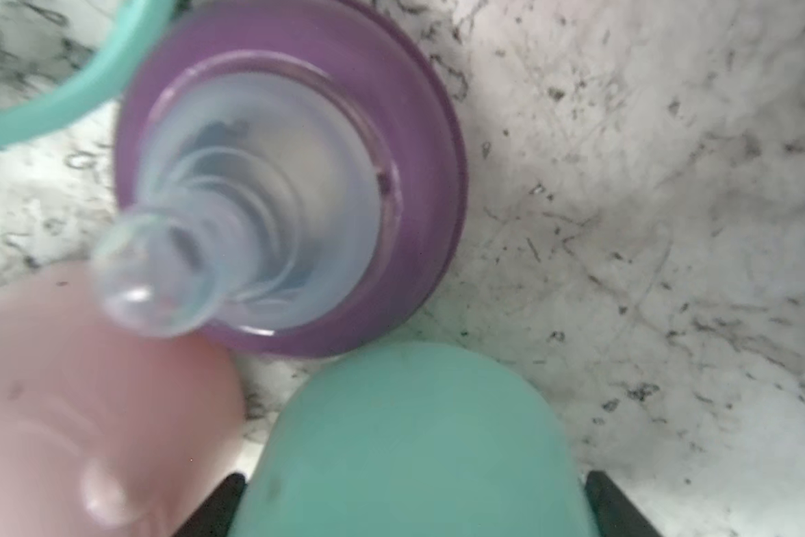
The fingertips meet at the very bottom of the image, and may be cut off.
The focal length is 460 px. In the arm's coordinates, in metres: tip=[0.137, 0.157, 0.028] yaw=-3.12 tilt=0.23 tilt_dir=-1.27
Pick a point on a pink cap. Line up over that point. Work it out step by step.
Pink cap: at (11, 463)
Spot straight below the gripper: (425, 436)
Gap right in the image ≈ -0.063 m
Gap up in the image ≈ 0.022 m, ignoring height (the point only appears below the landing spot because of the viewpoint)
Image right, in the arm's axes = (cos(yaw), sin(yaw)) = (cos(-3.12), sin(-3.12)) = (-1.000, -0.022)
Image up, in the arm's axes = (-sin(yaw), cos(yaw)) = (0.022, -1.000)
Move = gap right × image right + gap up × image up = -0.063 × (-1.000, -0.022) + 0.022 × (0.022, -1.000) = (0.063, -0.021) m
Goal = tip + move = (0.137, 0.157) + (0.063, -0.021) = (0.200, 0.136) m
Length of the move = √(0.063² + (-0.021)²) = 0.066 m
Lined up already (within 0.02 m)? 0.066 ≥ 0.02, so no
